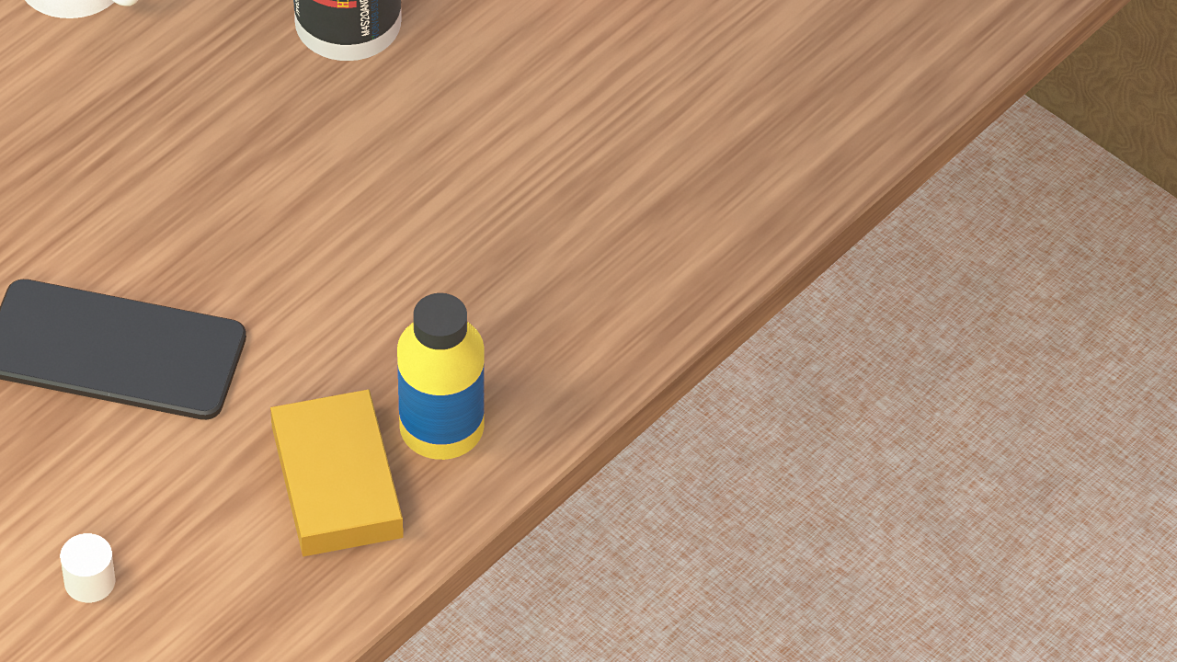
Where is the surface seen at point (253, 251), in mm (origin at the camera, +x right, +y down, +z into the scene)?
(-199, -47, 2404)

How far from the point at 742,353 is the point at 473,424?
111.6 centimetres

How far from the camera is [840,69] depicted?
8.195ft

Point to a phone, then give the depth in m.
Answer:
(118,348), 2.349 m

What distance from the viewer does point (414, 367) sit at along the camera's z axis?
2.259 metres

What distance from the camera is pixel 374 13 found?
8.090ft

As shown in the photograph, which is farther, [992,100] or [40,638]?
[992,100]

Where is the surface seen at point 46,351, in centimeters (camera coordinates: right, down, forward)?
(-31.4, 1.2, 234.7)

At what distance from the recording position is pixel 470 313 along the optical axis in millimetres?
2380

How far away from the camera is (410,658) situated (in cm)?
321.7

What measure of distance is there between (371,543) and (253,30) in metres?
0.389

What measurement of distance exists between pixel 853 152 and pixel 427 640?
0.895 metres

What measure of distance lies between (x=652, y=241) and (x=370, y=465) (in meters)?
0.243

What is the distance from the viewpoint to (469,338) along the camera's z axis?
2260mm

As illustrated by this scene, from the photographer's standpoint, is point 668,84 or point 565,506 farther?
point 565,506

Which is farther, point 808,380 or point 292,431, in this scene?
point 808,380

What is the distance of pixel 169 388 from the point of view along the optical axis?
2.333m

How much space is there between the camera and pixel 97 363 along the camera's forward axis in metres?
2.343

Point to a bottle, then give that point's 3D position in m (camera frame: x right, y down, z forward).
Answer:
[440,380], at (-0.082, 0.027, 2.257)
